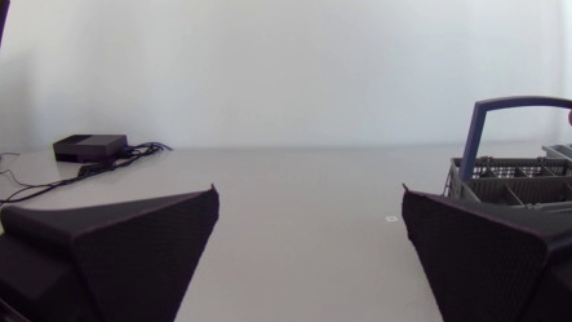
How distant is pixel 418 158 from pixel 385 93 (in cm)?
20.2

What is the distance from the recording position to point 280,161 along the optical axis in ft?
2.396

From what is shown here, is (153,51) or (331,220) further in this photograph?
(153,51)

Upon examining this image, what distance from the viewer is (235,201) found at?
53.2cm

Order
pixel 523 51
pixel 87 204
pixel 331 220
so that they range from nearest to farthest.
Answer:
pixel 331 220, pixel 87 204, pixel 523 51

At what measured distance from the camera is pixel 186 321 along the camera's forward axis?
0.266 meters

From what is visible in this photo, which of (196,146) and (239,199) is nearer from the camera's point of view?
(239,199)

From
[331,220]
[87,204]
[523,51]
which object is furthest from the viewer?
[523,51]

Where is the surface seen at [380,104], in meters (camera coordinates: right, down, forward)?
(0.260, -0.154, 0.767)

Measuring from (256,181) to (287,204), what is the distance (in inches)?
4.77

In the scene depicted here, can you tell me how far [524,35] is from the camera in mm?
652

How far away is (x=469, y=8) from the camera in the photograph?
2.122 feet

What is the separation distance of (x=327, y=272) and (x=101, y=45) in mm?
898

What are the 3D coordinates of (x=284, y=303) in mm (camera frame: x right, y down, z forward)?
(-4, 157, 297)

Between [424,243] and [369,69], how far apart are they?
72.2cm

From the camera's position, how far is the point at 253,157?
30.09 inches

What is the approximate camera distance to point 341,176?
622 millimetres

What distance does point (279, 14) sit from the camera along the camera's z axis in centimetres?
69.8

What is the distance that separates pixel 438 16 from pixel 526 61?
37.5 cm

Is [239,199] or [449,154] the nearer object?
[239,199]

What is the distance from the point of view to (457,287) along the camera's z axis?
6.8cm

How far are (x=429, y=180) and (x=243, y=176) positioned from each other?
1.315 ft

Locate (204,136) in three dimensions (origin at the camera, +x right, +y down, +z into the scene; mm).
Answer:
(-237, -67, 827)
